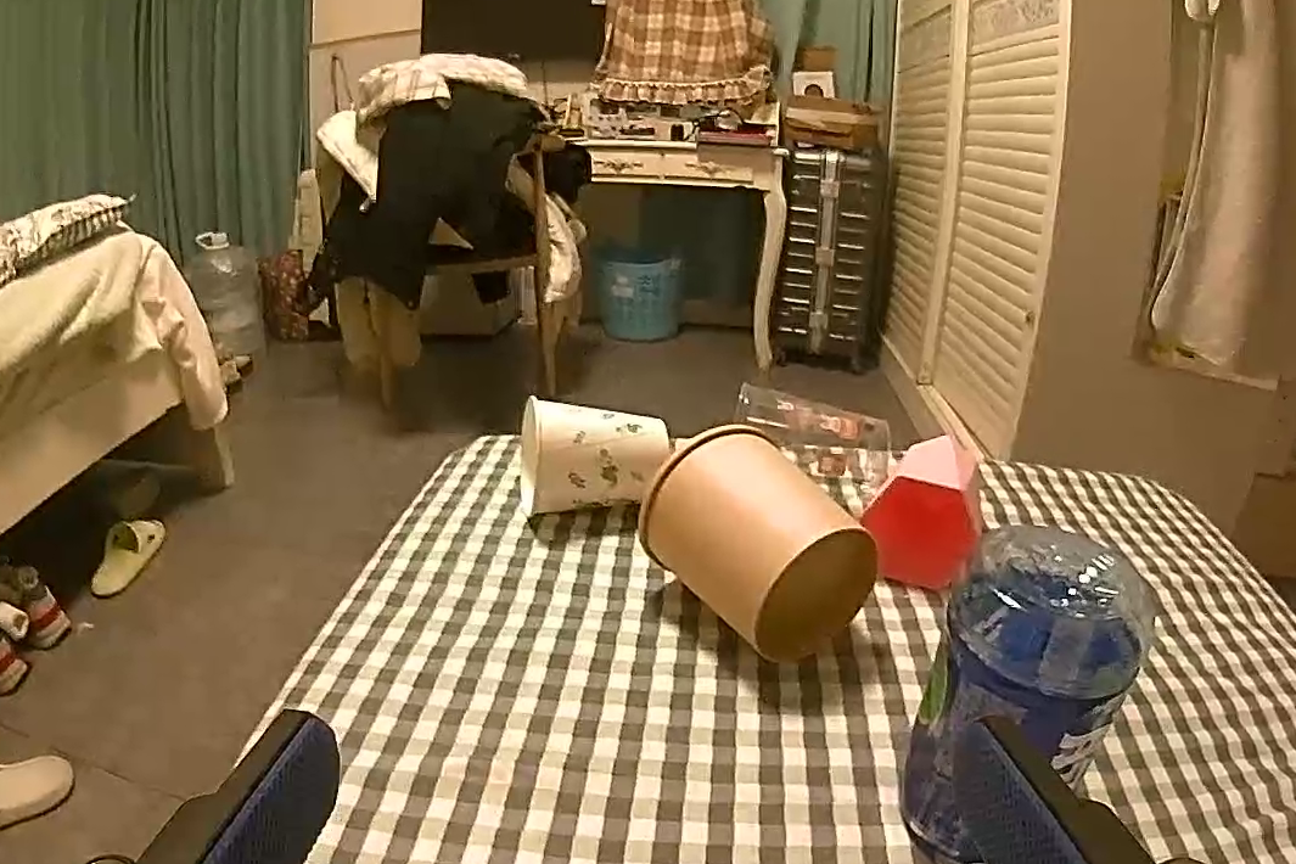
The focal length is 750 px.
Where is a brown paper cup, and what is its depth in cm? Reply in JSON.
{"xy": [757, 539], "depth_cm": 30.6}
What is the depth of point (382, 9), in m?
2.242
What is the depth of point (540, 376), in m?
2.079
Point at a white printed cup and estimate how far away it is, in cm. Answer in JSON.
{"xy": [593, 454], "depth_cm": 41.5}
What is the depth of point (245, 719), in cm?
90.8
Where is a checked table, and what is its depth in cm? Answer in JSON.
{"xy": [624, 841], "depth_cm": 24.1}
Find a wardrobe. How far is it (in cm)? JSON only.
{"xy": [989, 160], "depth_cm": 140.0}
